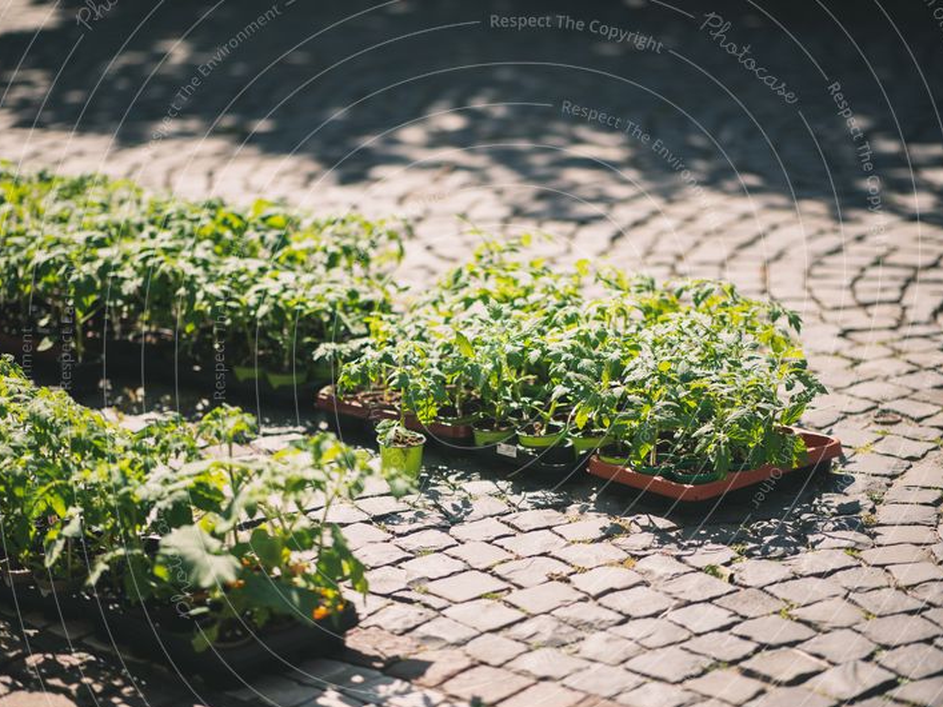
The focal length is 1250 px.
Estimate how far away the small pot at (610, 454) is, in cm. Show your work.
Endpoints: (595, 455), (628, 455)
Real span ~ 15.0 cm
Apparent span = 628 - 595 = 33 px
Distance from the camera = focal length * real span / apparent span = 1250 * 15.0 / 33 = 568.2 cm
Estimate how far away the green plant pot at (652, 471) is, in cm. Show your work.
Endpoints: (633, 468), (668, 472)
Real span ~ 15.5 cm
Apparent span = sqrt((668 - 633)**2 + (472 - 468)**2) = 35 px
Distance from the camera = focal length * real span / apparent span = 1250 * 15.5 / 35 = 553.6 cm
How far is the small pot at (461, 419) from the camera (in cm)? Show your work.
Endpoints: (436, 420), (478, 418)
Real span ~ 20.4 cm
Apparent span = sqrt((478 - 436)**2 + (420 - 418)**2) = 42 px
Distance from the camera = focal length * real span / apparent span = 1250 * 20.4 / 42 = 607.1 cm
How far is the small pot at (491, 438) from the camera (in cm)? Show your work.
Endpoints: (473, 432), (513, 434)
Real span ~ 19.4 cm
Apparent span = sqrt((513 - 473)**2 + (434 - 432)**2) = 40 px
Distance from the camera = focal length * real span / apparent span = 1250 * 19.4 / 40 = 606.2 cm
